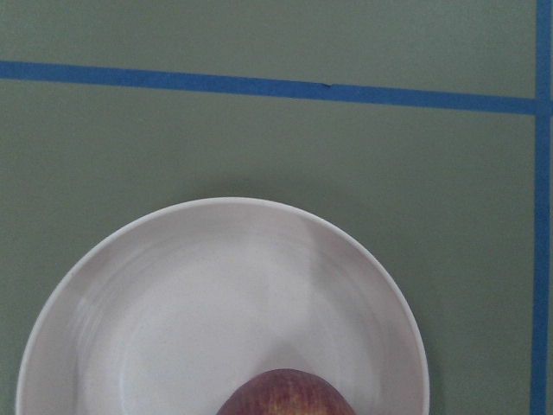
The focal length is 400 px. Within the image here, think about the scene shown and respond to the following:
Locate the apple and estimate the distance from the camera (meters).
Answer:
(285, 396), 0.190 meters

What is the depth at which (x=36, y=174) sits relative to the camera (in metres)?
0.22

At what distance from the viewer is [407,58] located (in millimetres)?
239

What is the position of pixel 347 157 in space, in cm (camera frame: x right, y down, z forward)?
(4.2, -3.0, 23.4)

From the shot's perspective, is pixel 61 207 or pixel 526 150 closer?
pixel 61 207

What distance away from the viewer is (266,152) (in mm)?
231

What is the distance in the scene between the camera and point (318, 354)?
0.734ft

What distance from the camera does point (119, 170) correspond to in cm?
22.4

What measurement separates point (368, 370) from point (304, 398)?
0.167 feet

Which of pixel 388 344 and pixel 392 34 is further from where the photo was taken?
pixel 392 34

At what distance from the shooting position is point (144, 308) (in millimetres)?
217

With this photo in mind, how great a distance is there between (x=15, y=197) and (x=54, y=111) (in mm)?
52

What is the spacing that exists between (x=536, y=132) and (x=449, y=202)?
0.230ft

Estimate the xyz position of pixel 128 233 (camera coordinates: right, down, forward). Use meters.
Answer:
(-0.072, 0.012, 0.195)

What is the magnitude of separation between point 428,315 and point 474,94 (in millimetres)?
134

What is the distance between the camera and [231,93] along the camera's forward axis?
23.0 centimetres

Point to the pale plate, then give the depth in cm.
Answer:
(216, 293), 22.1 cm

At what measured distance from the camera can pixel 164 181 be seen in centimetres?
22.6
